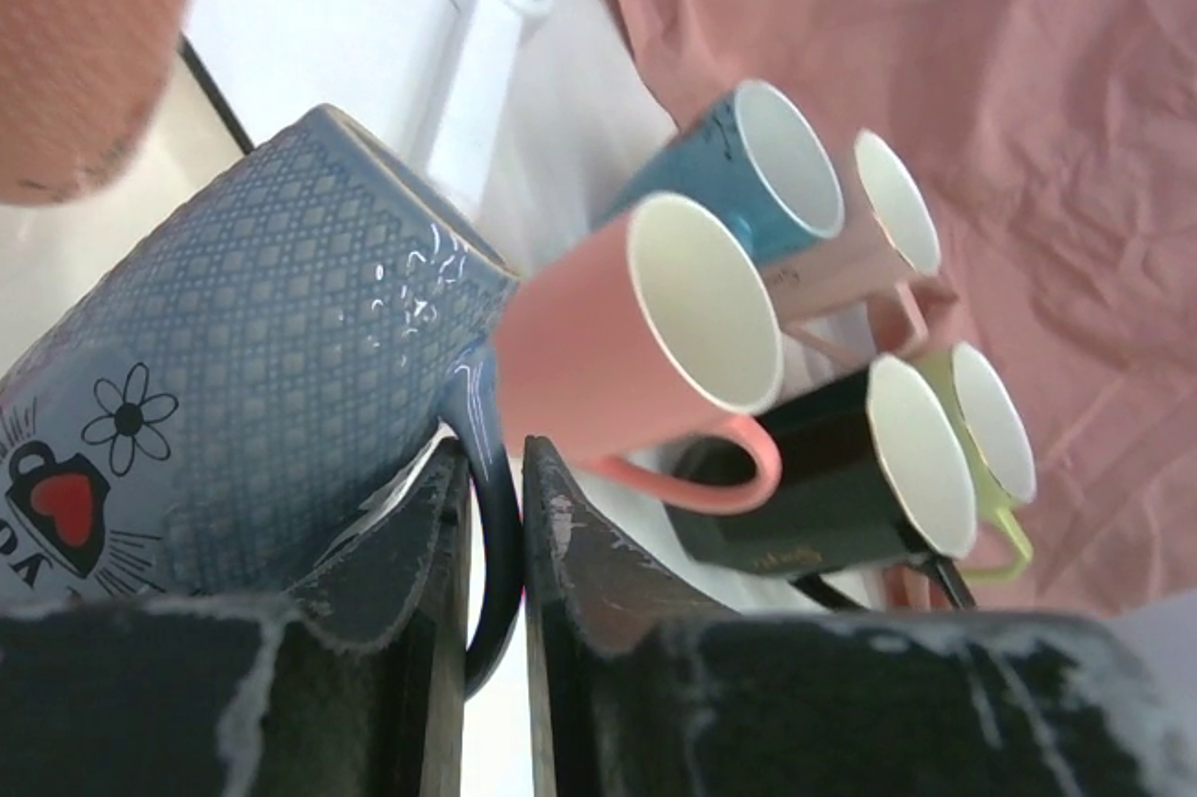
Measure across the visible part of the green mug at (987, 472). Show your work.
Actual span ~ 12.1 cm
Edges: (955, 345), (1014, 579)
Apparent span = sqrt((1014 - 955)**2 + (579 - 345)**2) = 241 px
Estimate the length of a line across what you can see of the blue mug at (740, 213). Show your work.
Actual span ~ 7.2 cm
Edges: (676, 139), (779, 259)
Apparent span = sqrt((779 - 676)**2 + (259 - 139)**2) = 158 px
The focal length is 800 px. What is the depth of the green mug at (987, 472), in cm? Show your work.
Distance = focal length * actual span / apparent span = 800 * 12.1 / 241 = 40.2 cm
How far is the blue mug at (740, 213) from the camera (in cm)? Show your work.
Distance = focal length * actual span / apparent span = 800 * 7.2 / 158 = 36.5 cm
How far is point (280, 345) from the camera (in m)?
0.119
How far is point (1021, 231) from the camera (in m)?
0.491
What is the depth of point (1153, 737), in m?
0.030
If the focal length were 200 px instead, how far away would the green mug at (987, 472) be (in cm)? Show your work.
Distance = focal length * actual span / apparent span = 200 * 12.1 / 241 = 10.0 cm
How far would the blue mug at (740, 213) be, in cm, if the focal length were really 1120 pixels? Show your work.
Distance = focal length * actual span / apparent span = 1120 * 7.2 / 158 = 51.0 cm
